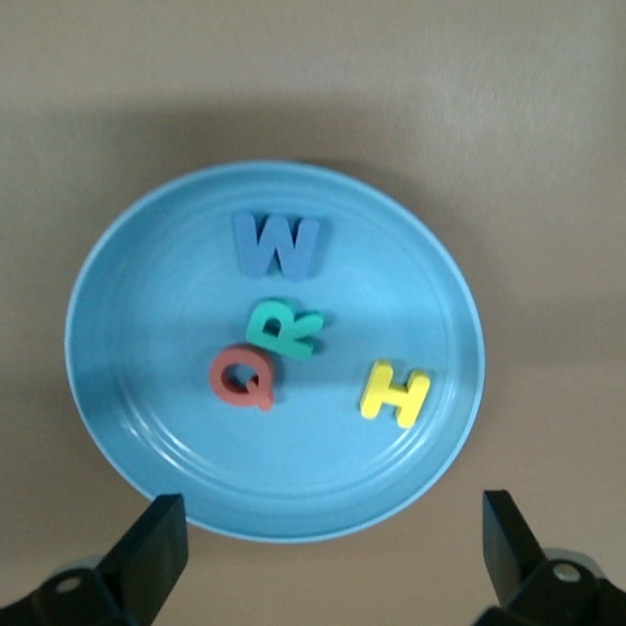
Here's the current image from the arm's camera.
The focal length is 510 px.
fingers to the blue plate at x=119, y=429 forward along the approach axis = 9.0 cm.
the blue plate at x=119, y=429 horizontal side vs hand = Left.
